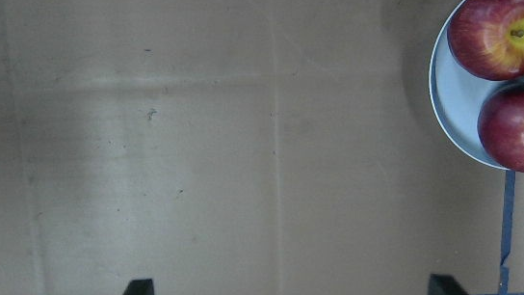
claw tip to the streaky pink-red apple @ (502, 27) distance (inches): 11.6
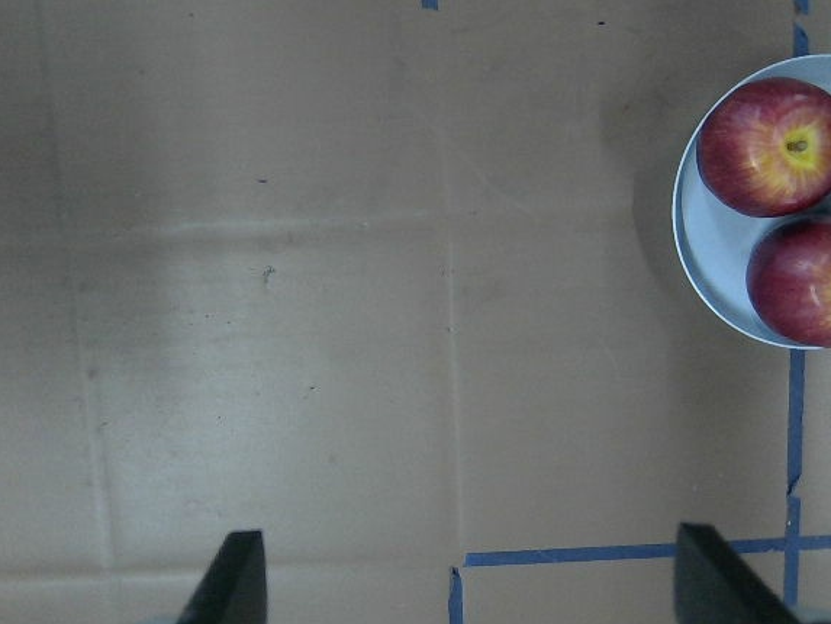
claw tip to the streaky pink-red apple @ (776, 141) distance (inches): 12.2
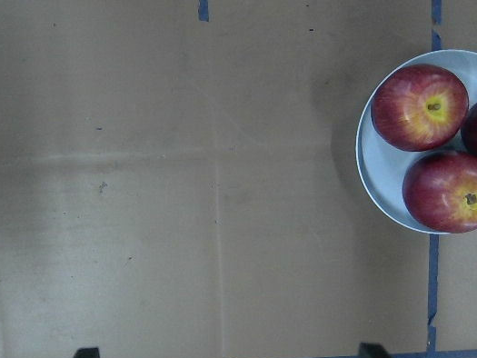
claw tip to the streaky pink-red apple @ (421, 104) distance (inches): 12.2
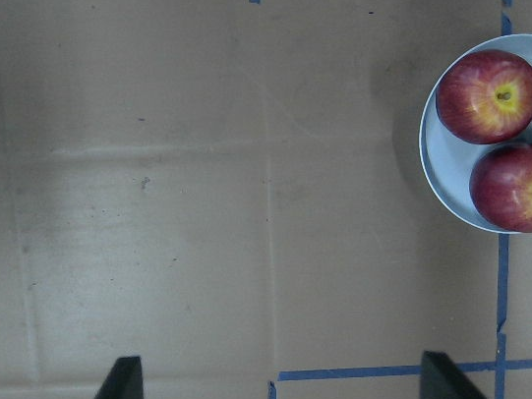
claw tip to the streaky pink-red apple @ (489, 96) distance (inches): 12.1
